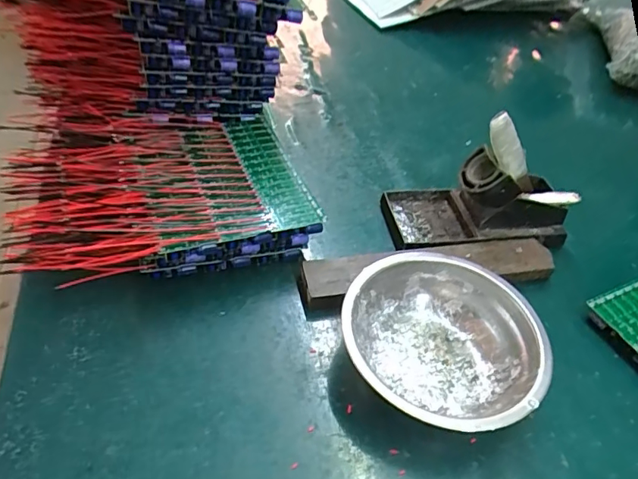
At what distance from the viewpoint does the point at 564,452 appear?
0.30 meters

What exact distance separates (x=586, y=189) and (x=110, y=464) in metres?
0.48

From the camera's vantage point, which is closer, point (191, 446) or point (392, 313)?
point (191, 446)

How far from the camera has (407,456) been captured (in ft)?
0.94

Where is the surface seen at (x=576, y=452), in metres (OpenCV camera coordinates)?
(0.158, 0.130, 0.299)

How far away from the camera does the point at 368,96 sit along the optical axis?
0.59 m

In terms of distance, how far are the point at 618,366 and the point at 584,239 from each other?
12.8cm

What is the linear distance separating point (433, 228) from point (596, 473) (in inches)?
8.27

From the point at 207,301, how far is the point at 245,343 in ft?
0.15

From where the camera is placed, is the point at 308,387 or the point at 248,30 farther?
the point at 248,30

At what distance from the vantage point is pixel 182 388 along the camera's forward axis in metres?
0.30

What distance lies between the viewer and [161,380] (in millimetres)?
308

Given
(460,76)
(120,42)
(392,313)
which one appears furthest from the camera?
(460,76)

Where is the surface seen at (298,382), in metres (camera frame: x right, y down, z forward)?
(-0.013, 0.092, 0.315)

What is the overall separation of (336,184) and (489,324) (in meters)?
0.20

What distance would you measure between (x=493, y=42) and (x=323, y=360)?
2.529ft

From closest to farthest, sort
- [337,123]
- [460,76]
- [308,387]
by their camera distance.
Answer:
[308,387]
[337,123]
[460,76]

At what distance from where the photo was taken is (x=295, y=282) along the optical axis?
0.37 metres

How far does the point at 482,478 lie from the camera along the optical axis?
0.28m

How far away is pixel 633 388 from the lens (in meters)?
0.33

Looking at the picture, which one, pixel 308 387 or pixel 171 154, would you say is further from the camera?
pixel 171 154

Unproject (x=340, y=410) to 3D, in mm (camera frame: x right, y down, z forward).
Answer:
(13, 107, 304)

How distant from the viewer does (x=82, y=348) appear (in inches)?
12.55
